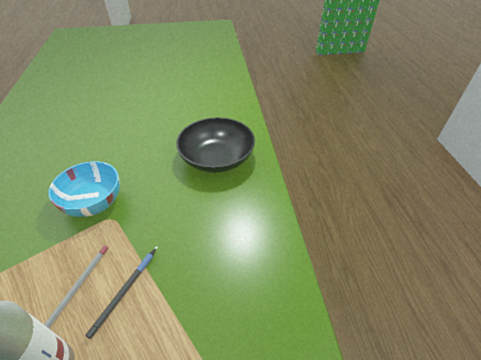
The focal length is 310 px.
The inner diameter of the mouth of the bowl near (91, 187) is 8.6 centimeters.
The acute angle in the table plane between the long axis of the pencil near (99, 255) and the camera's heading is 19 deg.
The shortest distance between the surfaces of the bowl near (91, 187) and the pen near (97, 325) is 9.3 centimeters.
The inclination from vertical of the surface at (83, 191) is 89 deg.
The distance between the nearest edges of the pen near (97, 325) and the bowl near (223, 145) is 12.9 centimeters.
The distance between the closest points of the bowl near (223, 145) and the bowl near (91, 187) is 9.2 centimeters.
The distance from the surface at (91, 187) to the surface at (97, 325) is 20.8 centimeters.
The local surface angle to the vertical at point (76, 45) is 90 deg.
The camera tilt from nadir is 44 deg.
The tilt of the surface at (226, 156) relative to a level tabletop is 0 deg.
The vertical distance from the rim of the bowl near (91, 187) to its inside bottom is 2.9 centimeters.
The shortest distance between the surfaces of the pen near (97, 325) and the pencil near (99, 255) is 4.1 centimeters.
